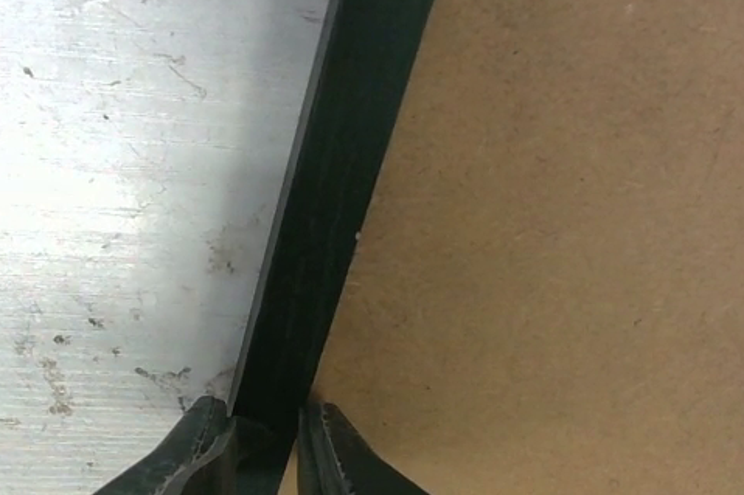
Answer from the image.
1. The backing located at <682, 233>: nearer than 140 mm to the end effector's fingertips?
yes
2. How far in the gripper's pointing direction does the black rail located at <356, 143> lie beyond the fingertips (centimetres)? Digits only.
1.9
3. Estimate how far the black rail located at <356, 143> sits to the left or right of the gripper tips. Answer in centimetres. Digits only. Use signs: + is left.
-1.7
